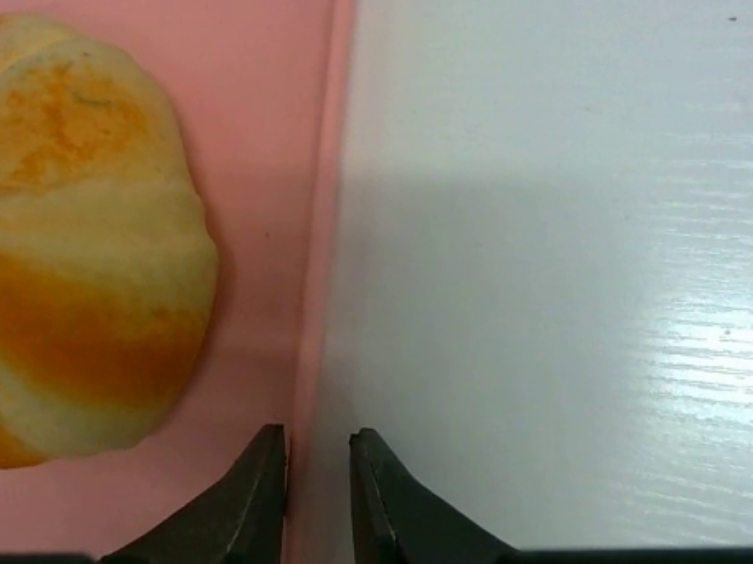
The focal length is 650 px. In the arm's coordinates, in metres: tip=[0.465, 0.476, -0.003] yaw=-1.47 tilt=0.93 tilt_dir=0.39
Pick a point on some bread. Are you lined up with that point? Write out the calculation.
Bread: pixel (30, 312)
Where the gripper would land, going straight down: (325, 437)
Error right in the image ≈ -0.043 m
Error up in the image ≈ 0.028 m
Image right, in the arm's axes = (cos(yaw), sin(yaw)) = (cos(-1.47), sin(-1.47)) = (0.101, -0.995)
Image up, in the arm's axes = (-sin(yaw), cos(yaw)) = (0.995, 0.101)
Move = error right × image right + error up × image up = -0.043 × (0.101, -0.995) + 0.028 × (0.995, 0.101) = (0.024, 0.046) m
Target = tip + move = (0.465, 0.476) + (0.024, 0.046) = (0.489, 0.522) m
Distance to move = √(0.024² + 0.046²) = 0.052 m
Lined up (within 0.02 m)? 0.052 ≥ 0.02, so no
